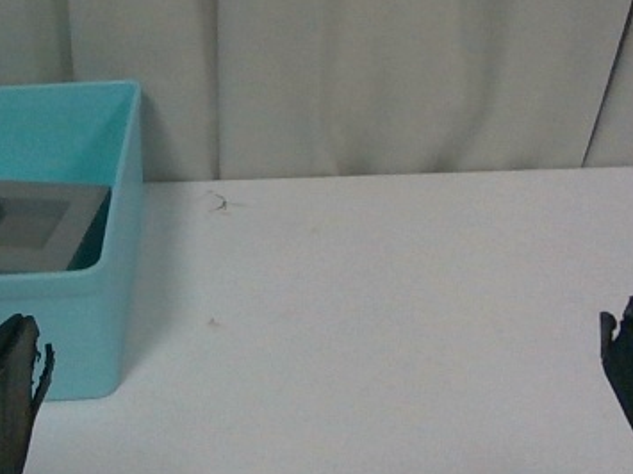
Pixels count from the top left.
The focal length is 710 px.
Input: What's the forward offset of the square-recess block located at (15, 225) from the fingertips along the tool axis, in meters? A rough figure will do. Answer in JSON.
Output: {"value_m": 0.29}
